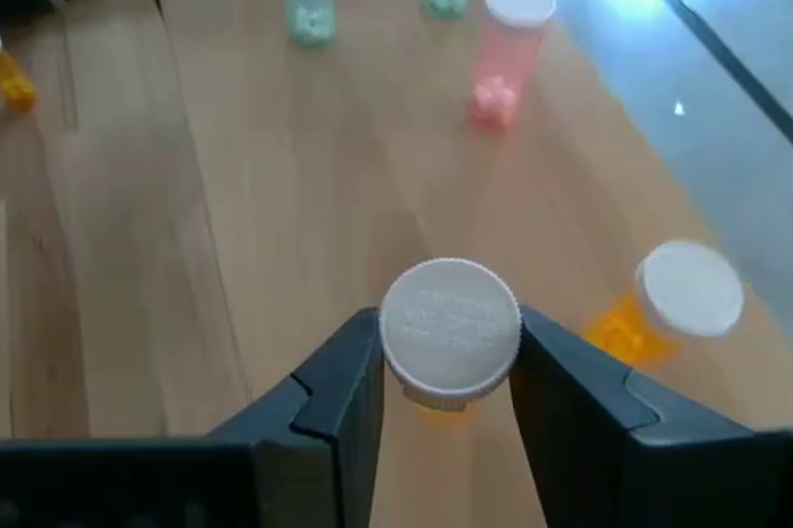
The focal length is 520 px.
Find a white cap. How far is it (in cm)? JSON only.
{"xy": [451, 332], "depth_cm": 9.4}
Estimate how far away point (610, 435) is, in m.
0.064
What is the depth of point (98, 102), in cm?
43.1
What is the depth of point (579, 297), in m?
0.201
